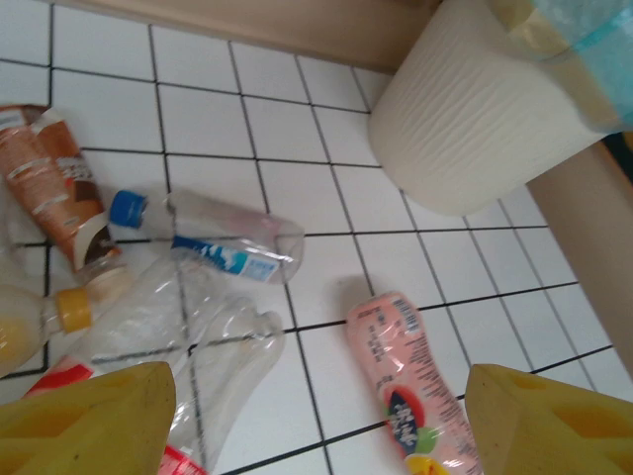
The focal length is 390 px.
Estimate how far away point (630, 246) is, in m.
0.60
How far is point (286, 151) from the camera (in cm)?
47.5
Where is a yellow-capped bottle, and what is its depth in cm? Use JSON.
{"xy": [40, 322], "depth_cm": 25.2}
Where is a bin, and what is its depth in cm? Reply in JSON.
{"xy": [465, 119], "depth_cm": 42.8}
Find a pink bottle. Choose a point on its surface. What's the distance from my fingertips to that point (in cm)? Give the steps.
Where the fingertips would meet: pixel (320, 382), depth ≈ 9.4 cm
Pink bottle: pixel (415, 396), depth ≈ 32.8 cm
Ahead = object depth − fingertip depth = 32.8 − 9.4 = 23.4 cm
Right of the fingertips ≈ 8.4 cm
Down from the fingertips ≈ 9.7 cm
Total distance = √(ahead² + right² + down²) = √(23.4² + 8.4² + 9.7²) = 26.7 cm
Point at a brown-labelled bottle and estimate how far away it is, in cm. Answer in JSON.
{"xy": [54, 188], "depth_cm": 28.6}
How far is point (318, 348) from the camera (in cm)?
37.3
